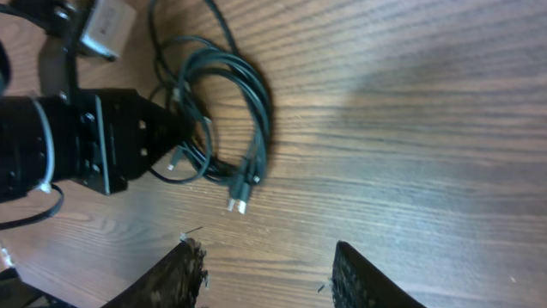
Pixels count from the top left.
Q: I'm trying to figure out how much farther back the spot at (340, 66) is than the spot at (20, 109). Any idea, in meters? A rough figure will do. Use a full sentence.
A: Seen from the camera, the spot at (340, 66) lies further off than the spot at (20, 109) by about 0.05m.
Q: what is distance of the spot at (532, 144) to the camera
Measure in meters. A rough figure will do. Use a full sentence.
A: The distance between the lens and the spot at (532, 144) is 0.17m.
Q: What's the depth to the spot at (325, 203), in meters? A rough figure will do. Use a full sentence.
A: Looking through the camera, the spot at (325, 203) is about 0.24m away.
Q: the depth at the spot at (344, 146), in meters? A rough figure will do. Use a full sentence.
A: The distance between the camera and the spot at (344, 146) comes out to 0.22m.
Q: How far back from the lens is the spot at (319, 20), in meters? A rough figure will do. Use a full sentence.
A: The range from the camera to the spot at (319, 20) is 0.19m.
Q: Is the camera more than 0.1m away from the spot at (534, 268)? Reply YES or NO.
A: YES
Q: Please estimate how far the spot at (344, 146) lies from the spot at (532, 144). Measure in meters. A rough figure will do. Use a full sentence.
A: Measured point to point, the spot at (344, 146) and the spot at (532, 144) are 0.11m apart.
